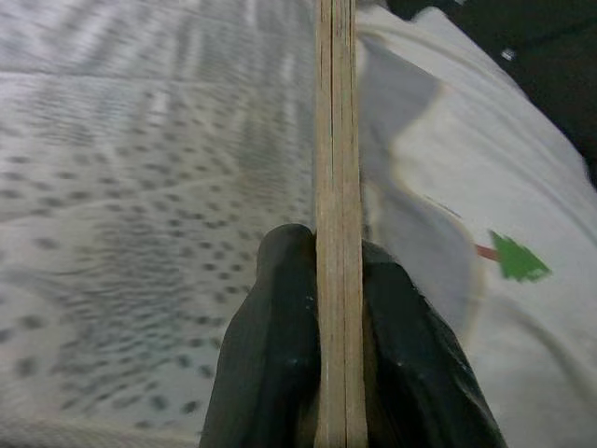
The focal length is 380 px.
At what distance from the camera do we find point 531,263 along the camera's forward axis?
297 mm

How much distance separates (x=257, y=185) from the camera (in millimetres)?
341

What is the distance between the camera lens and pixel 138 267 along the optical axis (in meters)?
0.23

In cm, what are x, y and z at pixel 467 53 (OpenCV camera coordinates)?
(21.9, -22.4, 49.8)

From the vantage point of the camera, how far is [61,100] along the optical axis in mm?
255

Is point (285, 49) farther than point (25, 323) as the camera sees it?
Yes

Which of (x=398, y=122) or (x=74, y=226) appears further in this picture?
(x=398, y=122)

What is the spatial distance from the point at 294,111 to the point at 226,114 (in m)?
0.12

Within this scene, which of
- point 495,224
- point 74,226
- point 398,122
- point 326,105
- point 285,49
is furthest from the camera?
point 285,49

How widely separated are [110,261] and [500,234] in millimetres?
286

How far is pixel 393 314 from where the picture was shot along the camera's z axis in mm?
64

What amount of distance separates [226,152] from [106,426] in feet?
0.74

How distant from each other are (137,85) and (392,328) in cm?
31.7

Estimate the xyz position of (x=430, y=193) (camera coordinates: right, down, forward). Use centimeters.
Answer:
(11.4, -2.6, 33.6)

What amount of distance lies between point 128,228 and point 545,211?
33.8cm

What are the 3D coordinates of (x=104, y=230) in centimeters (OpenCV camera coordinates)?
(-11.9, 0.4, 22.7)

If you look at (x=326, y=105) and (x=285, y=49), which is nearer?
(x=326, y=105)

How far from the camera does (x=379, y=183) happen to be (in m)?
0.40

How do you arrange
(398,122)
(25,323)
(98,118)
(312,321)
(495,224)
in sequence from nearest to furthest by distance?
(312,321) → (25,323) → (98,118) → (495,224) → (398,122)

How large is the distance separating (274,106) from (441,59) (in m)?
0.22

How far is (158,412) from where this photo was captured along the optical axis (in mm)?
194

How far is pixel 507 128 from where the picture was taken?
39.5cm

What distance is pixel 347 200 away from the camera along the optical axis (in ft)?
0.24
